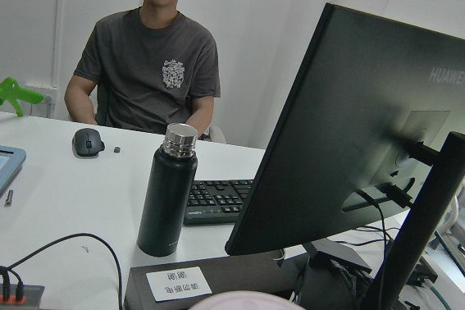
The physical width of the black bottle comes out to 0.066 meters.
The estimated depth of the monitor from the camera is 0.462 meters.
In this image, the depth of the black bottle is roughly 0.587 meters.
The seated person near (152, 61) lies at a distance from the monitor near (357, 134) of about 1.014 meters.
